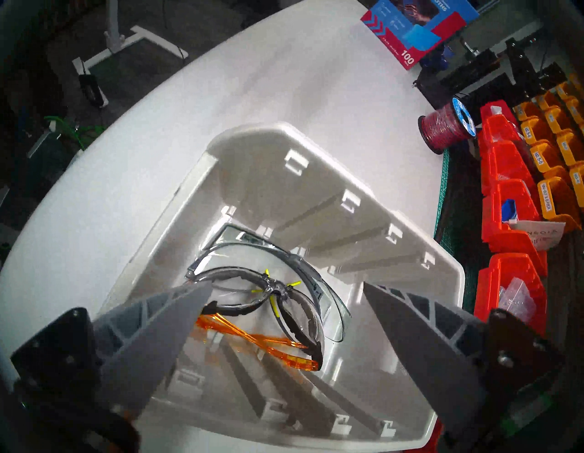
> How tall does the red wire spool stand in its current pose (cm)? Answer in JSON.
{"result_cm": 8.3}
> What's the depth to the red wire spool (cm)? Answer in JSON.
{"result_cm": 39.3}
